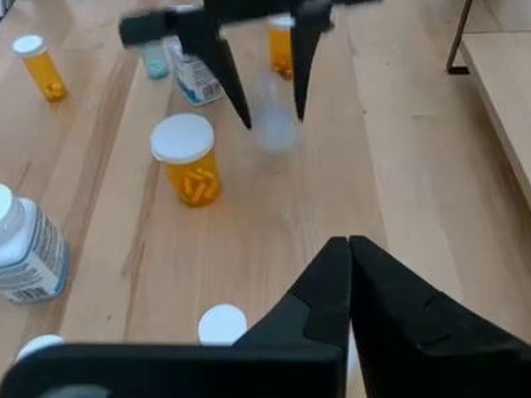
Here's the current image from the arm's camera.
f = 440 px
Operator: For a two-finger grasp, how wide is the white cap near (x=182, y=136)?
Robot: 1.8 inches
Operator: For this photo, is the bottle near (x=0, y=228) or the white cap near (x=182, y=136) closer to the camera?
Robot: The bottle
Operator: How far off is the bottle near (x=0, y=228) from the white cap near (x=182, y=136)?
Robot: 5.0 inches
